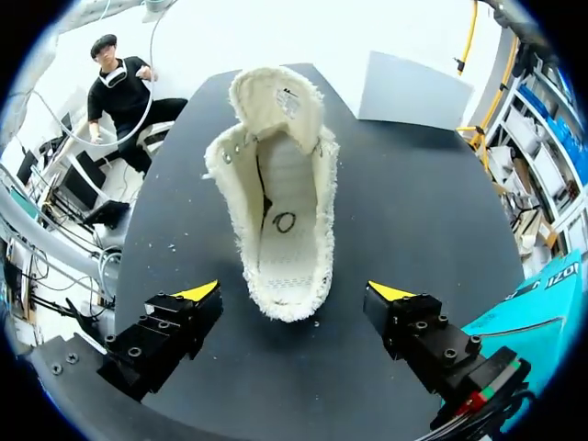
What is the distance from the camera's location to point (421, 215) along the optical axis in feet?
0.70

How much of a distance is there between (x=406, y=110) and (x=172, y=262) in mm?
455

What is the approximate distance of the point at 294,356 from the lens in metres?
0.14

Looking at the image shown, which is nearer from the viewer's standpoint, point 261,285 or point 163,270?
point 261,285

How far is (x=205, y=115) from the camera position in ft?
1.12

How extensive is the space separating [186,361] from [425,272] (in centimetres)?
27.8

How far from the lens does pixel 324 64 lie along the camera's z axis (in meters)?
0.39

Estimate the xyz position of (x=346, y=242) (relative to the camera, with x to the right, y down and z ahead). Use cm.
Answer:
(5.5, 2.5, 20.0)

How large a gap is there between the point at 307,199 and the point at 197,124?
0.29m

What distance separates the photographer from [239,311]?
0.544 ft

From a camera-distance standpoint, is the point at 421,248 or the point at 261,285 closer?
the point at 261,285

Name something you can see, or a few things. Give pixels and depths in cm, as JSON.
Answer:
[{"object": "tongue", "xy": [275, 101], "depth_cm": 15.4}]

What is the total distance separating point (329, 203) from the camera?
13.5cm

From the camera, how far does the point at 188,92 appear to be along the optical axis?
1211 millimetres

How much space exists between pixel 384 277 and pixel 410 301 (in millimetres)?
117

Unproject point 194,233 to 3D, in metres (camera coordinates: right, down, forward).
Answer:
(-0.118, 0.018, 0.206)

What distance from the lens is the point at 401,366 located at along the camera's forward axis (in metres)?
0.13

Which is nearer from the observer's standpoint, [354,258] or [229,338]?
[229,338]
